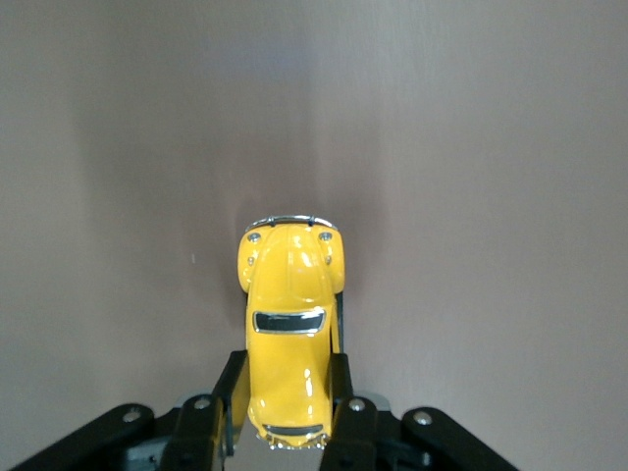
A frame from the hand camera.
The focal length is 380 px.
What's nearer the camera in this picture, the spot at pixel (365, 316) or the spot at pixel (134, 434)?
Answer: The closer one is the spot at pixel (134, 434).
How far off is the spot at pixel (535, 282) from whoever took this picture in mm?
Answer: The spot at pixel (535, 282) sits about 180 millimetres away.
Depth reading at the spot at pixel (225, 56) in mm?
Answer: 167 millimetres, roughly.
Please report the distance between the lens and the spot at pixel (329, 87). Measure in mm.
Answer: It's 168 millimetres away.
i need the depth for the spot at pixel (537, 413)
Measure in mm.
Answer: Its depth is about 189 millimetres.
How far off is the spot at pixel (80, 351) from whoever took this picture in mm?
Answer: 188 millimetres from the camera.
